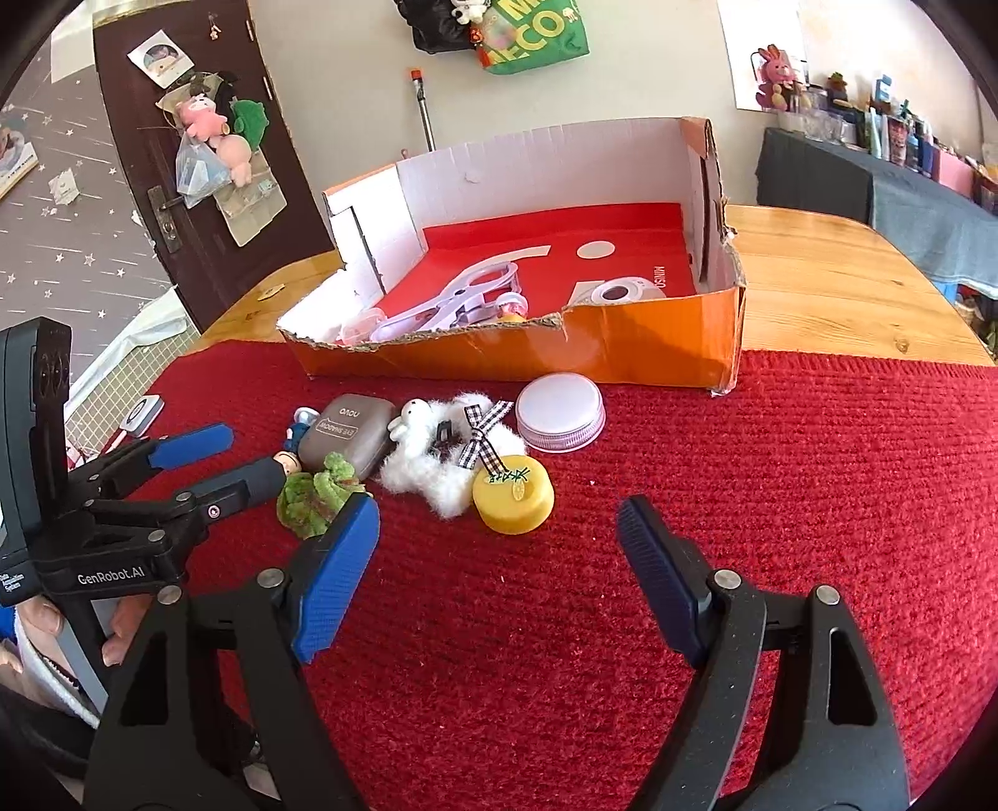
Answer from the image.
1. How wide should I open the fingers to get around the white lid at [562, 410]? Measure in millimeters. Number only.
38
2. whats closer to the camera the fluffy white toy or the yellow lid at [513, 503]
yellow lid
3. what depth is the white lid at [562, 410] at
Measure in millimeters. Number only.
162
